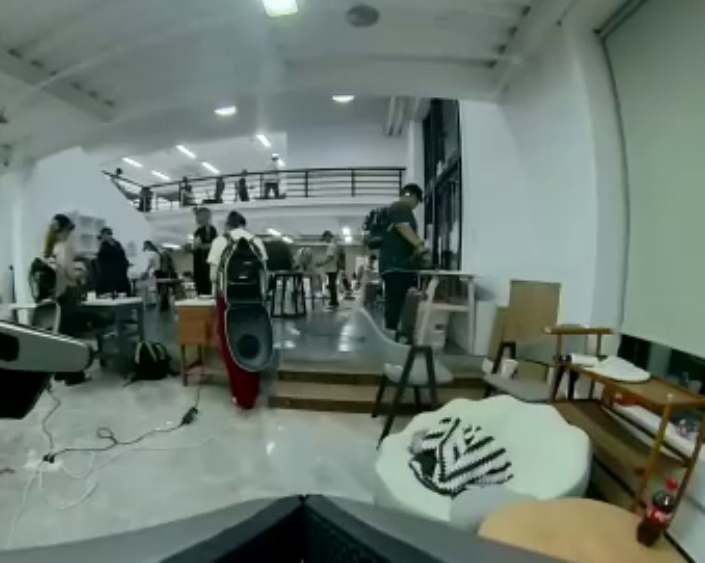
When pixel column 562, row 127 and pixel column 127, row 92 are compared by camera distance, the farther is pixel column 127, row 92.
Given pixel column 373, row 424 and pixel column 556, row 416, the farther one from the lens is pixel column 373, row 424.
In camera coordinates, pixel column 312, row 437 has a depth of 1.74 meters.
